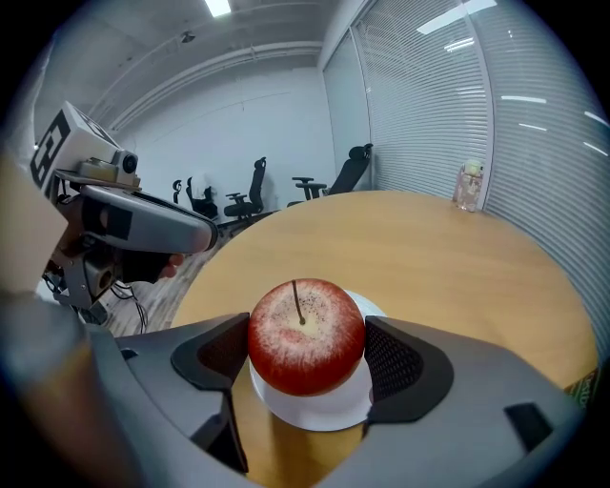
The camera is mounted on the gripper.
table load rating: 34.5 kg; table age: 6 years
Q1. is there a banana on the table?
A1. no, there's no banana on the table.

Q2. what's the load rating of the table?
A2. the table's load rating is 34.5 kg.

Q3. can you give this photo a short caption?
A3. gripper holding a red apple

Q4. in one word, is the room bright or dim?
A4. bright

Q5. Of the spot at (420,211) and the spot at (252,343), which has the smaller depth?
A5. The spot at (252,343).

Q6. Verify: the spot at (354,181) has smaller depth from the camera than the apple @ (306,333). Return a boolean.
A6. False

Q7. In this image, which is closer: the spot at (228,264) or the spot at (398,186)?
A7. The spot at (228,264).

